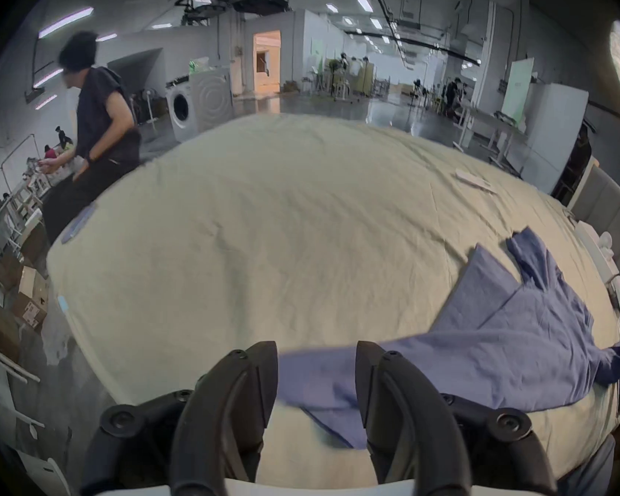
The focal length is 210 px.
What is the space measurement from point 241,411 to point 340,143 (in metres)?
0.669

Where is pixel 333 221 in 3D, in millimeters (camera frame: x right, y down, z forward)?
(36, -41, 327)

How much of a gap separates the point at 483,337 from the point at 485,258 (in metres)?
0.154

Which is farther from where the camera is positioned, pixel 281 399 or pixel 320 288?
pixel 320 288

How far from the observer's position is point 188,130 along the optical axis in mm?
1922

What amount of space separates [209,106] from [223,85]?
32.4 centimetres

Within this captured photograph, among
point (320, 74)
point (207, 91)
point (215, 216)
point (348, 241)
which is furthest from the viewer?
point (320, 74)

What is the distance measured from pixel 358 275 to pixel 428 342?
11.7 centimetres

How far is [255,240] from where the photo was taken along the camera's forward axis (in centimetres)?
29.5

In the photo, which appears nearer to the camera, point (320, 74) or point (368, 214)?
point (368, 214)

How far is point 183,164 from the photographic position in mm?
514

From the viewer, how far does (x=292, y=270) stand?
25.9 cm

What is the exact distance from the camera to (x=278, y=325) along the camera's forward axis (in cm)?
20.9

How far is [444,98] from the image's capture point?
14.260 ft

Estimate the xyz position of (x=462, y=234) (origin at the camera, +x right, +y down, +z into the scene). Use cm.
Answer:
(27.7, -2.6, 31.8)

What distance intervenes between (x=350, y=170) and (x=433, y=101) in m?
6.887

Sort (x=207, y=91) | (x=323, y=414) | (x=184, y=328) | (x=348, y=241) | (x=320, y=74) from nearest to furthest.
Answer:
(x=323, y=414) → (x=184, y=328) → (x=348, y=241) → (x=207, y=91) → (x=320, y=74)

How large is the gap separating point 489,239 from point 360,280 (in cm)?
30.2

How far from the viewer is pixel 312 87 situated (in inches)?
199.48

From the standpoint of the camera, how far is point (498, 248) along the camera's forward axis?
29.9 centimetres

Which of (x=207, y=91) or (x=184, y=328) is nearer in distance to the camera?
(x=184, y=328)

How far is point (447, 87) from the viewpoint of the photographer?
407.7 centimetres

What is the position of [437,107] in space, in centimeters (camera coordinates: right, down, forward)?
(373.9, -425.2, 458.8)
